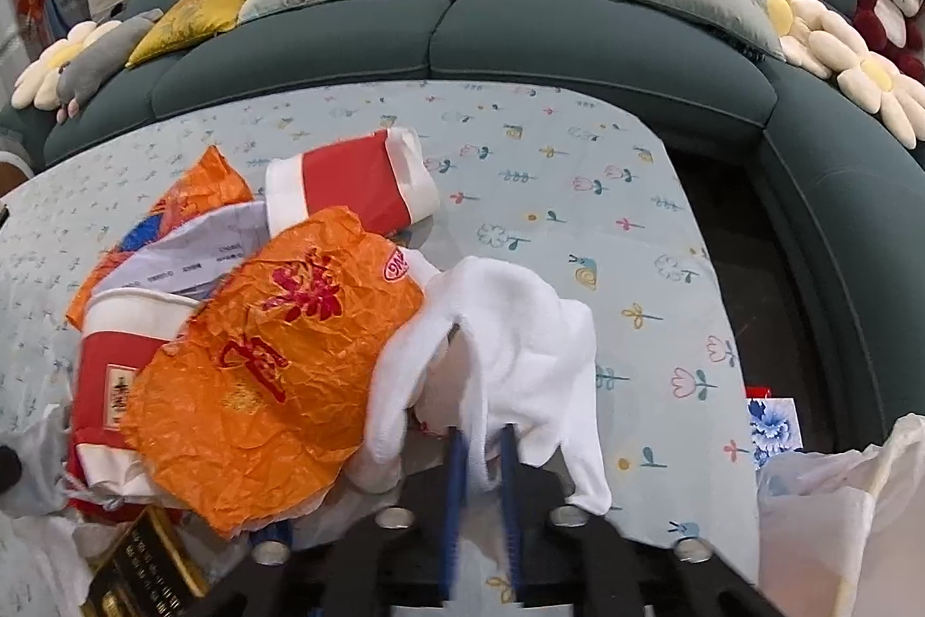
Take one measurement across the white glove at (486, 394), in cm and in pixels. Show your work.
True size ≈ 7.2 cm
Endpoints: (478, 489), (499, 260)
Size in the image = √((499 - 478)² + (489 - 260)²) = 230 px
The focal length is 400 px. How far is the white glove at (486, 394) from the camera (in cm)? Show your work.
Depth = focal length · true size / size in the image = 400 · 7.2 / 230 = 12.5 cm
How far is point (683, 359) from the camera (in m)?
0.173
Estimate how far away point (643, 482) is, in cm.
14.6
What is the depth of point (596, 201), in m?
0.224
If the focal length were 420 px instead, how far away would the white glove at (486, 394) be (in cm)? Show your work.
Depth = focal length · true size / size in the image = 420 · 7.2 / 230 = 13.1 cm
